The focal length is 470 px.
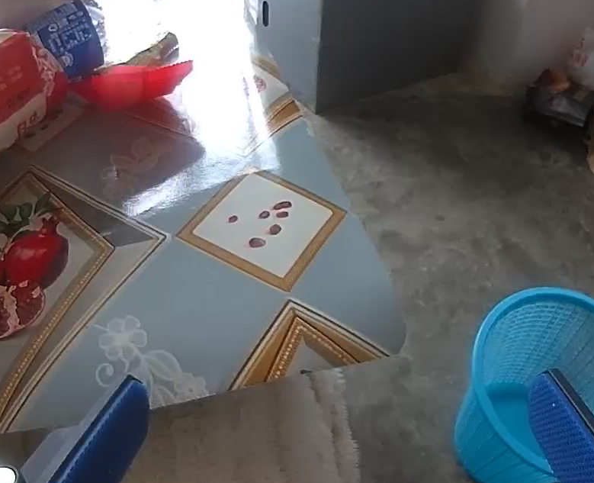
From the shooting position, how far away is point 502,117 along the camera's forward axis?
3.816ft

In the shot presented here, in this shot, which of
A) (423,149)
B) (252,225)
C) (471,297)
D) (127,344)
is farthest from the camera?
(423,149)

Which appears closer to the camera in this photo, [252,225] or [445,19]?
[252,225]

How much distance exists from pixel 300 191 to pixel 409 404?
1.610 feet

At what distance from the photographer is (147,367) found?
178 mm

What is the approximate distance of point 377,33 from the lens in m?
1.060

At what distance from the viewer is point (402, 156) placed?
3.344 feet

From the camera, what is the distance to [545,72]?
1175 millimetres

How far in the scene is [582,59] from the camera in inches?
44.25

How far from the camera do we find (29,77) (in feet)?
0.797

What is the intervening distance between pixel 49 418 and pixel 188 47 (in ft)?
1.064

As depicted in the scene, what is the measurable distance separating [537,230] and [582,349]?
1.305 ft

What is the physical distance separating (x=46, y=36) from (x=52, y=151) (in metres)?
0.082

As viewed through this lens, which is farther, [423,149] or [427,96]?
[427,96]

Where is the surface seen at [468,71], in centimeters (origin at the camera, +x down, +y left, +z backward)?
(-53.6, -52.6, -133.2)

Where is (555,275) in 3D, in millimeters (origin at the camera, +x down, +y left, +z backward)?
(63, -491, -800)

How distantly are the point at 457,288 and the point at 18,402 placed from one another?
731 millimetres

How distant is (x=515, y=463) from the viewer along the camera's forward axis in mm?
442

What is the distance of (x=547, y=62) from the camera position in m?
1.192

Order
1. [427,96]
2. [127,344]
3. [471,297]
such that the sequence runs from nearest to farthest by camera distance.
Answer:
[127,344], [471,297], [427,96]

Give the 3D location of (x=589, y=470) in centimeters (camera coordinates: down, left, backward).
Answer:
(4.4, -5.4, -6.9)

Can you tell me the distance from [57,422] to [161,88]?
0.209 m

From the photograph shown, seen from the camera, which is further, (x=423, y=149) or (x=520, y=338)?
(x=423, y=149)
